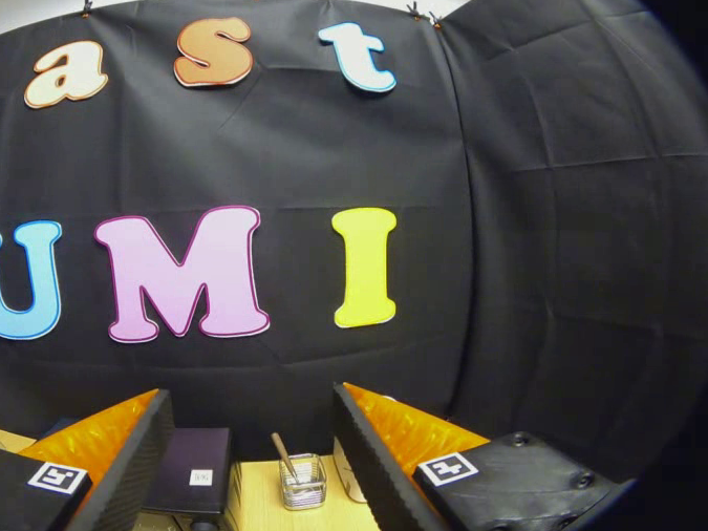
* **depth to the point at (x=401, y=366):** 82.6 cm
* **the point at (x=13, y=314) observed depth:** 46.4 cm
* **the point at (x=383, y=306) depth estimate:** 79.2 cm
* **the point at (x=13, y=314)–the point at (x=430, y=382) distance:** 105.1 cm
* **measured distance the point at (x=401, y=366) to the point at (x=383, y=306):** 19.0 cm
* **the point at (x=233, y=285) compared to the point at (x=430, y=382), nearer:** the point at (x=233, y=285)
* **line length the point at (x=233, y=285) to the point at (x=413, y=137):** 59.1 cm
